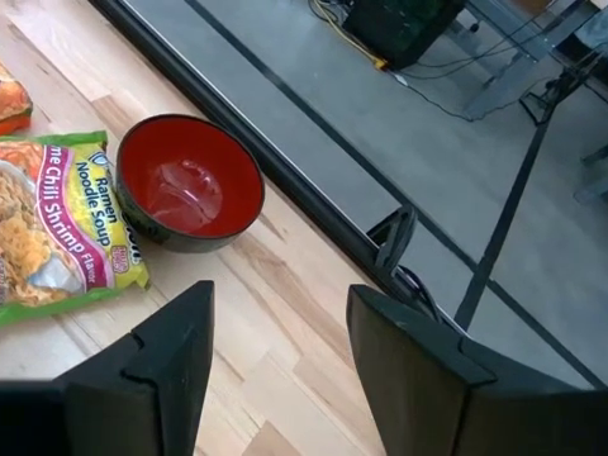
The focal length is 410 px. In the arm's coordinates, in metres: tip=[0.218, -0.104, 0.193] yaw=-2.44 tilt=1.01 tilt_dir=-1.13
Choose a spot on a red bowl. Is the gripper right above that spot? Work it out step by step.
Red bowl: at (189, 176)
Going straight down, the gripper lands at: (137, 426)
Gap right in the picture ~ 0.008 m
Gap up in the picture ~ 0.183 m
Picture right, in the arm's axes = (cos(yaw), sin(yaw)) = (cos(-2.44), sin(-2.44)) = (-0.764, -0.645)
Picture up, in the arm's axes = (-sin(yaw), cos(yaw)) = (0.645, -0.764)
Move = gap right * picture right + gap up * picture up = 0.008 * (-0.764, -0.645) + 0.183 * (0.645, -0.764) = (0.112, -0.145) m
Target = tip + move = (0.218, -0.104) + (0.112, -0.145) = (0.330, -0.249) m
Distance to move = sqrt(0.112**2 + (-0.145)**2) = 0.183 m
Lined up (within 0.02 m)? 0.183 >= 0.02, so no
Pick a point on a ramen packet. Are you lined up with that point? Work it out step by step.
Ramen packet: at (65, 260)
Going straight down, the gripper lands at: (137, 426)
Gap right in the picture ~ -0.067 m
Gap up in the picture ~ 0.089 m
Picture right, in the arm's axes = (cos(yaw), sin(yaw)) = (cos(-2.44), sin(-2.44)) = (-0.764, -0.645)
Picture up, in the arm's axes = (-sin(yaw), cos(yaw)) = (0.645, -0.764)
Move = gap right * picture right + gap up * picture up = -0.067 * (-0.764, -0.645) + 0.089 * (0.645, -0.764) = (0.109, -0.025) m
Target = tip + move = (0.218, -0.104) + (0.109, -0.025) = (0.327, -0.129) m
Distance to move = sqrt(0.109**2 + (-0.025)**2) = 0.112 m
Lined up (within 0.02 m)? 0.112 >= 0.02, so no
